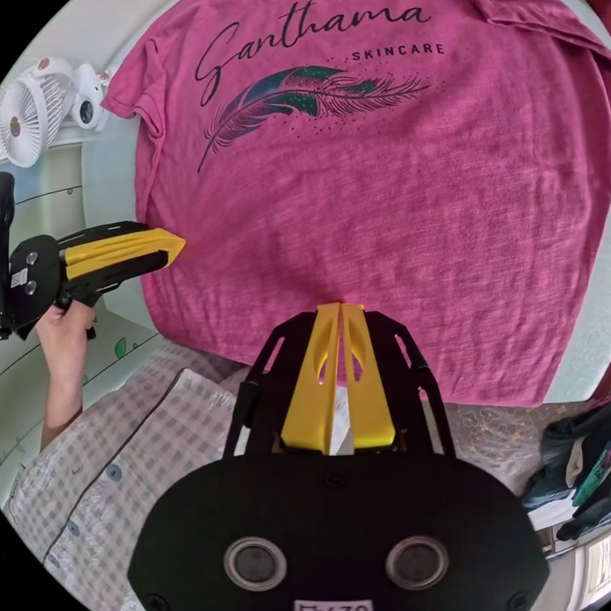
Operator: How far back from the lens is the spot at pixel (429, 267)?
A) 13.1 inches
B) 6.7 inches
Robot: B
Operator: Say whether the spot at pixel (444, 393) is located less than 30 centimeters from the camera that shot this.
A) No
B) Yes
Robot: B
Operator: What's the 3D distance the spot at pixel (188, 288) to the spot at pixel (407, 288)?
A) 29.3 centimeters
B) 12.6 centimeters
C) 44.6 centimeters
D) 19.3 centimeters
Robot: A
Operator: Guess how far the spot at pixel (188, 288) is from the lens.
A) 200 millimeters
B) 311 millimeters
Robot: B
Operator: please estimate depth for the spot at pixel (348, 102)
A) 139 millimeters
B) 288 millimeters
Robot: A
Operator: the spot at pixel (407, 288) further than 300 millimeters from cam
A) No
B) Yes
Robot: A
